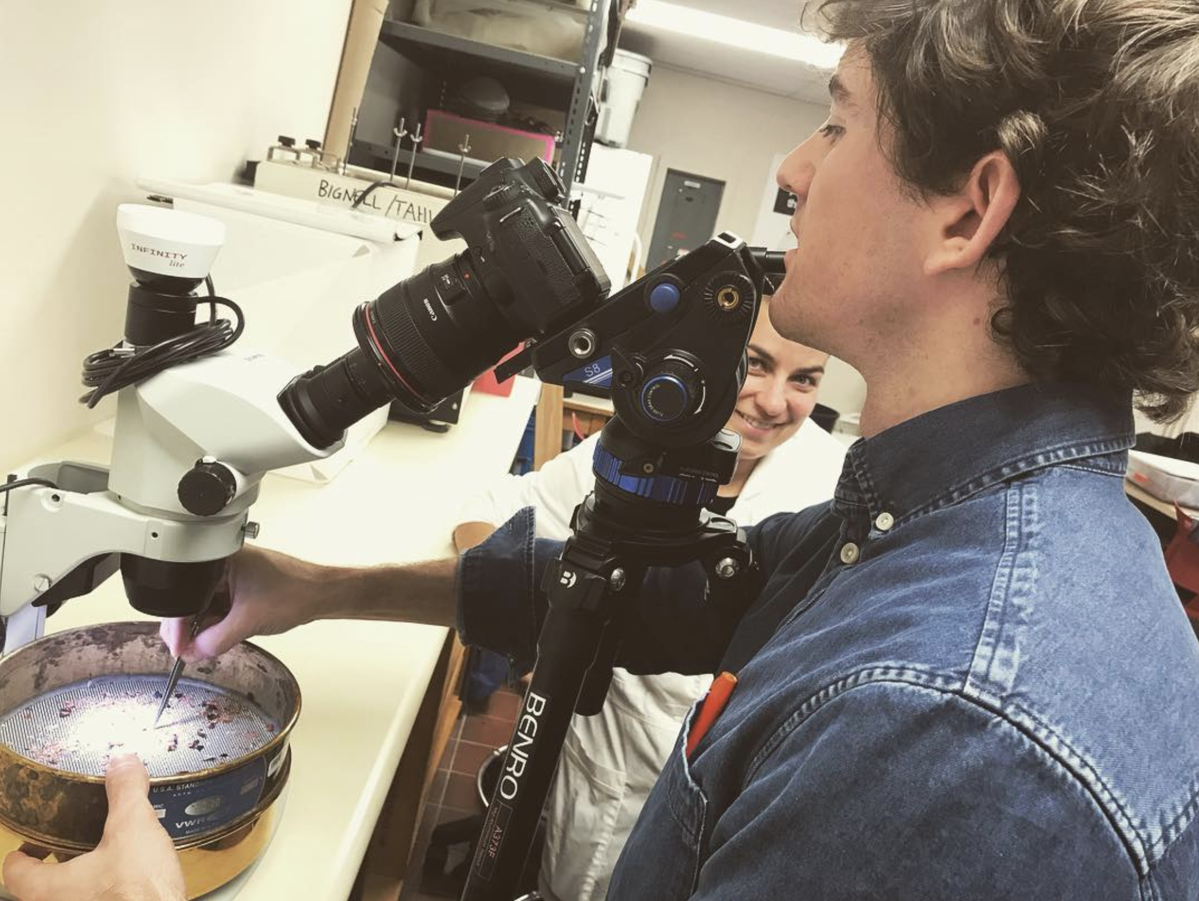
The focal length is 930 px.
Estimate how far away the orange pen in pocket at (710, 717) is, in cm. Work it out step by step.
Endpoints: (734, 675), (685, 756)
Actual size ≈ 6.8 cm
Apparent size = √((734 - 685)² + (756 - 675)²) = 95 px
Distance = focal length · actual size / apparent size = 930 · 6.8 / 95 = 66.6 cm
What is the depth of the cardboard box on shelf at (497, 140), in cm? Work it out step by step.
Endpoints: (423, 127), (553, 156)
Actual size ≈ 38.0 cm
Apparent size = √((553 - 423)² + (156 - 127)²) = 133 px
Distance = focal length · actual size / apparent size = 930 · 38.0 / 133 = 265.7 cm
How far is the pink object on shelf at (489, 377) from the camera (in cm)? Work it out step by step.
Endpoints: (517, 345), (504, 397)
Actual size ≈ 14.8 cm
Apparent size = √((517 - 504)² + (397 - 345)²) = 54 px
Distance = focal length · actual size / apparent size = 930 · 14.8 / 54 = 254.9 cm
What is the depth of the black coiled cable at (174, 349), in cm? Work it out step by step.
Endpoints: (79, 402), (234, 302)
Actual size ≈ 14.6 cm
Apparent size = √((234 - 79)² + (402 - 302)²) = 184 px
Distance = focal length · actual size / apparent size = 930 · 14.6 / 184 = 73.8 cm
